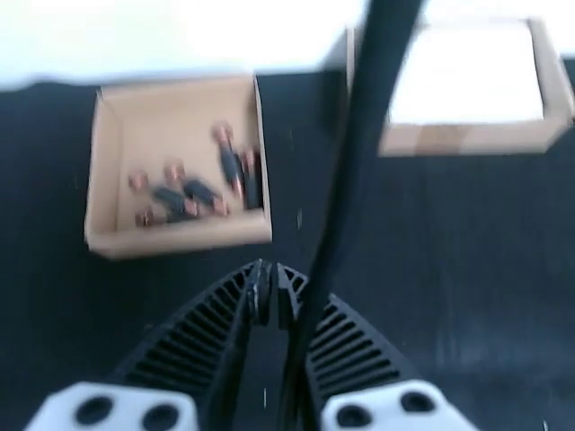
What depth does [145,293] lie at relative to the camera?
0.373m

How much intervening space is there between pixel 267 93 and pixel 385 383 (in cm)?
40.6

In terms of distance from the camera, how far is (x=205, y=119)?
43.8 cm

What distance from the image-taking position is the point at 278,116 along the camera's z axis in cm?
43.4

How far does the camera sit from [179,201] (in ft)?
1.290

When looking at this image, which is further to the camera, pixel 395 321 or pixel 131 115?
pixel 131 115

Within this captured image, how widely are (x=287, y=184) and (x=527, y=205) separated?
0.221 m

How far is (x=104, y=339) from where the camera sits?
0.360 metres

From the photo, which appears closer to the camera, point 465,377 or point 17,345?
point 465,377

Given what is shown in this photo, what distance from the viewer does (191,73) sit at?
0.451 m

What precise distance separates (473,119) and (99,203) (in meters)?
0.339

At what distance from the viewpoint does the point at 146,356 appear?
87 millimetres

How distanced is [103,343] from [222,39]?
0.309 m

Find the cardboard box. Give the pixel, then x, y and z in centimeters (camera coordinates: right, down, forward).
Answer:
[118,116], at (-18.9, -10.5, 43.1)

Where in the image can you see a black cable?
(360, 136)

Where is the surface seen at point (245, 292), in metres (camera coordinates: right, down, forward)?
(-0.015, 0.022, 0.114)

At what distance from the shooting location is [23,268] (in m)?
0.394

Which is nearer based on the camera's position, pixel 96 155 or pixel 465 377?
pixel 465 377

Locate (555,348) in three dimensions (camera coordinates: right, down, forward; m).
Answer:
(0.204, 0.105, 0.320)
